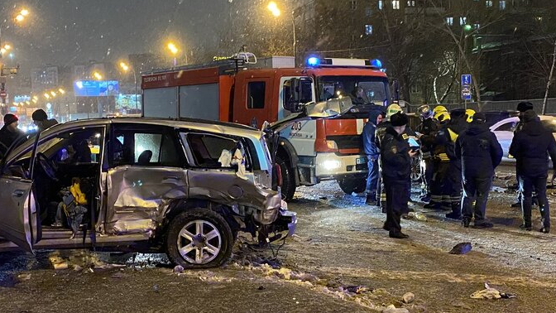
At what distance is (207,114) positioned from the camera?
15.3m

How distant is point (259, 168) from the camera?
719cm

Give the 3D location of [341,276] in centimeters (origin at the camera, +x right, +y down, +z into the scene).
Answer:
(65, 125, 672)

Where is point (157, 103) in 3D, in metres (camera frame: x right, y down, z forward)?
(-3.27, -1.44, 17.38)

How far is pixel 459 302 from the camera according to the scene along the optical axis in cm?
579

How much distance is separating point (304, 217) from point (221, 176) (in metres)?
4.03

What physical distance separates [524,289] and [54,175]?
4.92 metres

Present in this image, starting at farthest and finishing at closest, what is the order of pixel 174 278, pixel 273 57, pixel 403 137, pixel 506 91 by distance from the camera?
1. pixel 506 91
2. pixel 273 57
3. pixel 403 137
4. pixel 174 278

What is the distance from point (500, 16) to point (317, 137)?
40703 millimetres

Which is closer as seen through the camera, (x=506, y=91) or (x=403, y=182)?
(x=403, y=182)

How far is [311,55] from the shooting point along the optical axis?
13891mm

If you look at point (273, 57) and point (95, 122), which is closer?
point (95, 122)

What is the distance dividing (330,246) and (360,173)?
4.43 meters

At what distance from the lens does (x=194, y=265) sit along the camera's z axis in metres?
6.89

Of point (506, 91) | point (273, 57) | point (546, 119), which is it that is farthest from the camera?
point (506, 91)

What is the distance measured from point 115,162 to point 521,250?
493cm

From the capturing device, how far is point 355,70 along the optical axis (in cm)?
1373

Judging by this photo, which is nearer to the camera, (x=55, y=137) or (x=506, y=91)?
(x=55, y=137)

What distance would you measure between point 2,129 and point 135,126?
5344 millimetres

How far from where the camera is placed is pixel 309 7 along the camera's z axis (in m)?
70.1

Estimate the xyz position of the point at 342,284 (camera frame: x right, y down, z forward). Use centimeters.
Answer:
(64, 126, 640)

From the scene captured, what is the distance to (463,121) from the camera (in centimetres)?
977

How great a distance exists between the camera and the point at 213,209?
6.97 m
